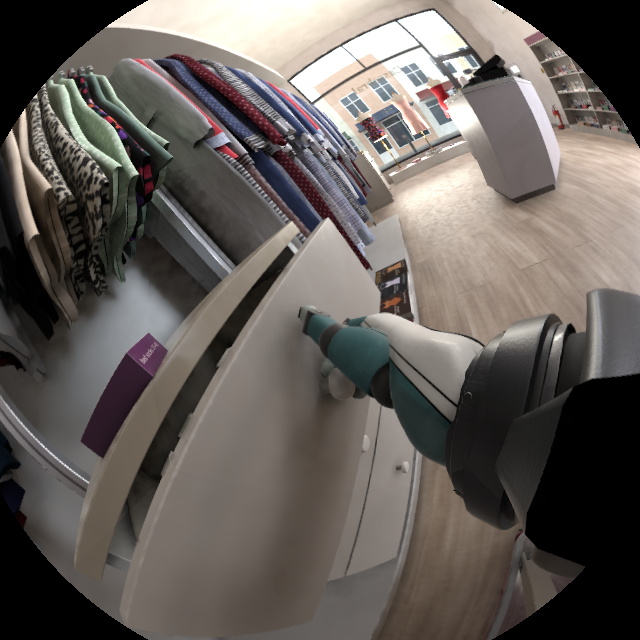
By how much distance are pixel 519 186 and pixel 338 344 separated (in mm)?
1817

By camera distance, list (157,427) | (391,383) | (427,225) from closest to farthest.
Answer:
(391,383), (157,427), (427,225)

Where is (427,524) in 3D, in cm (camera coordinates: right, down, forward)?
(29.9, 56.9, 36.4)

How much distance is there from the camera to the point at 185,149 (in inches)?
13.51

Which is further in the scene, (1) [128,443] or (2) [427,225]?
(2) [427,225]

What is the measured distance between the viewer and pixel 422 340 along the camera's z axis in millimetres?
74

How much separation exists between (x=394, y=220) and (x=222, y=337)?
1971 millimetres

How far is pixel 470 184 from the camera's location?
5.413 ft

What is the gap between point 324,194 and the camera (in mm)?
753

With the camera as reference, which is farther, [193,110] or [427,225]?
[427,225]

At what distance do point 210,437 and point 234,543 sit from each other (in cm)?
7.4

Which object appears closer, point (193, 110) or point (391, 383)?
point (391, 383)

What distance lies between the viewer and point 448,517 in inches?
13.59

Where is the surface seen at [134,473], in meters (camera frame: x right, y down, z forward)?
(-0.136, 0.112, 0.090)

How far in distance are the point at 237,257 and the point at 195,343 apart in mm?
416

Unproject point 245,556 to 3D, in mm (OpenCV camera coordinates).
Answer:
(-47, 149, 73)

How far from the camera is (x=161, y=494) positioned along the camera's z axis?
65mm

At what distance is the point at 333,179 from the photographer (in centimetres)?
97.0

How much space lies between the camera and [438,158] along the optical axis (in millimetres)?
3010

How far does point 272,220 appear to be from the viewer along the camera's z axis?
0.45 meters

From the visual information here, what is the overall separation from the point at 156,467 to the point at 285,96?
5.073 feet

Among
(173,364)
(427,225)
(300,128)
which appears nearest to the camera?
(173,364)

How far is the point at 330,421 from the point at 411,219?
2.25 meters
